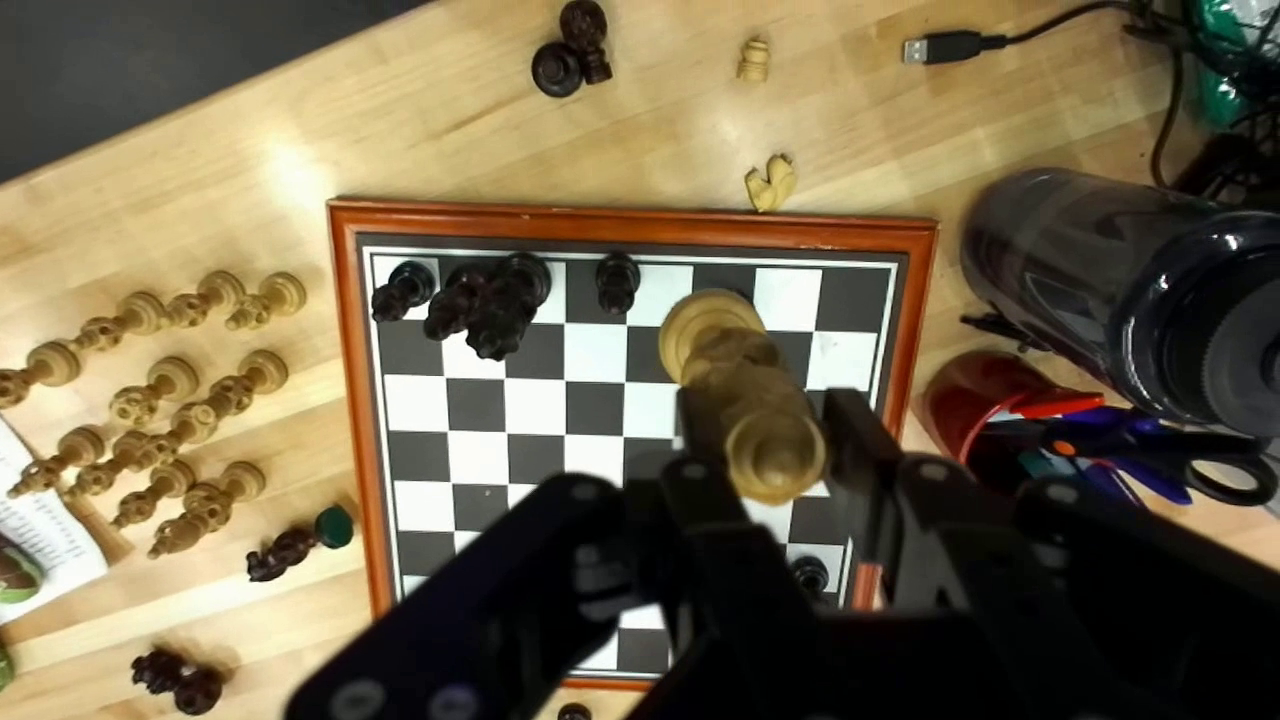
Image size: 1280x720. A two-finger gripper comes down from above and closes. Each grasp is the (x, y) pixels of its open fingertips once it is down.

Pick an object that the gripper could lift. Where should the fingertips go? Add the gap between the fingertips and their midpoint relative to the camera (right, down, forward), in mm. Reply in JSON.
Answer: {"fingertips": [[460, 303], [532, 350]], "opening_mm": 42, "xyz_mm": [-72, -16, 367]}

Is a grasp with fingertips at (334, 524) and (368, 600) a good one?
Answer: No

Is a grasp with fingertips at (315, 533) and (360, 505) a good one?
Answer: Yes

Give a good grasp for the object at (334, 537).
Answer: [[320, 480], [357, 560]]

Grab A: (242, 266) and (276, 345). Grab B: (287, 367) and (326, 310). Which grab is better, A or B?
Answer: A

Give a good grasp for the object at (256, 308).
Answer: [[247, 281], [273, 332]]

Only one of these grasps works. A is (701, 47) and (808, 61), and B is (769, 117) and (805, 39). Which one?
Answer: A

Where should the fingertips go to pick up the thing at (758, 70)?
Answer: [[723, 50], [785, 74]]

